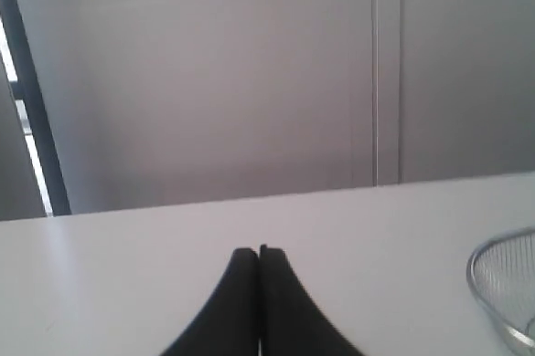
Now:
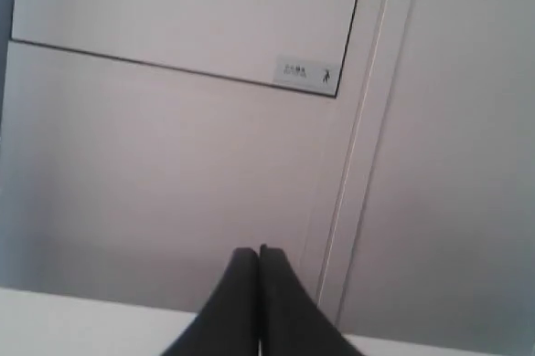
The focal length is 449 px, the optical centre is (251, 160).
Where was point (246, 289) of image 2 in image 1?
on the gripper
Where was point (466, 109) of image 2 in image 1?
out of view
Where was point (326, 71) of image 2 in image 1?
out of view
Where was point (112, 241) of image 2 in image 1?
[168, 160]
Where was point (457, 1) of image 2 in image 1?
out of view
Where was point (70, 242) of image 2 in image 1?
[132, 170]
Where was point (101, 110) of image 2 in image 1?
[121, 38]
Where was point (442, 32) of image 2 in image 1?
out of view
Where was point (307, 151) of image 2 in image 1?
[329, 22]
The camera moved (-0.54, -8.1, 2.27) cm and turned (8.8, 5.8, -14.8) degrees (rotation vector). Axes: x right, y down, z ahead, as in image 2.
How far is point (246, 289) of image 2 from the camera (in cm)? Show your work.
Same point in image 1: it moves with the camera, so can't triangulate
Depth ~ 9.2 cm
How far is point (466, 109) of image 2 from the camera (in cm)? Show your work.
Same point in image 1: out of view, so can't triangulate
Depth ~ 88.3 cm
